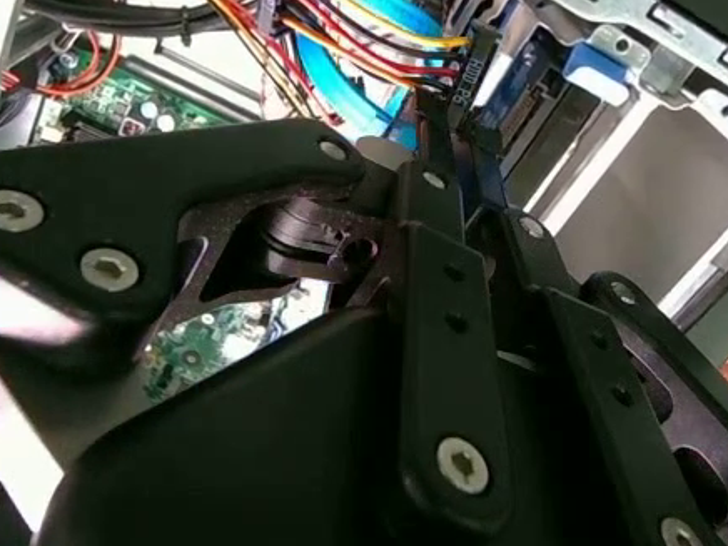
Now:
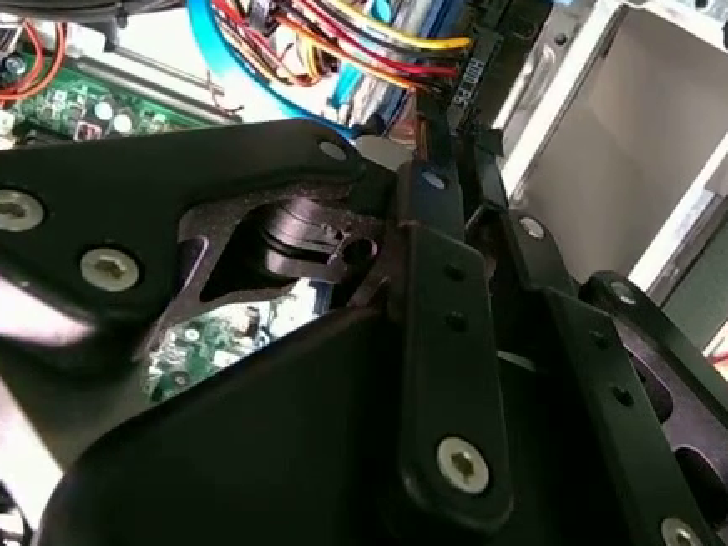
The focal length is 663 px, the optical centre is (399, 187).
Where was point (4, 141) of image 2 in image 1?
[51, 130]
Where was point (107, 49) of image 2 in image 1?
[157, 51]
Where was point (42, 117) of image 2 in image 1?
[88, 110]
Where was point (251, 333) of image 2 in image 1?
[263, 322]
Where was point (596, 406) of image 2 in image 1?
on the gripper
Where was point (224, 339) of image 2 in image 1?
[237, 325]
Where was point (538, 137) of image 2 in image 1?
[574, 205]
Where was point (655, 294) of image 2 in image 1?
hidden
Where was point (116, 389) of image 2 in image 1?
on the gripper
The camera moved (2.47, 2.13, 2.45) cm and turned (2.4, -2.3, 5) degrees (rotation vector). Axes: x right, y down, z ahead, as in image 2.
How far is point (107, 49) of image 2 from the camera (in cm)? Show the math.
Same point in image 1: (157, 51)
Lens distortion: small
Corrected for the turn = (157, 51) rotated by (-2.4, 2.3, -5) degrees = (179, 101)
Disparity in x = 179 − 107 = 72 px
Pixels from centre = 179 − 399 = -220 px
Depth = (focal length × move right − pixels from centre × move ahead) ÷ disparity = (663 × 2.47 − (-220) × 2.45) ÷ 72 = (1637.61 − (-539)) ÷ 72 = 2176.61 ÷ 72 = 30.2 cm
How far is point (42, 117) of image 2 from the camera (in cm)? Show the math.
Same point in image 1: (88, 110)
Lens distortion: small
Corrected for the turn = (88, 110) rotated by (-2.4, 2.3, -5) degrees = (117, 165)
Disparity in x = 117 − 42 = 75 px
Pixels from centre = 117 − 399 = -282 px
Depth = (focal length × move right − pixels from centre × move ahead) ÷ disparity = (663 × 2.47 − (-282) × 2.45) ÷ 75 = (1637.61 − (-690.9)) ÷ 75 = 2328.51 ÷ 75 = 31.0 cm
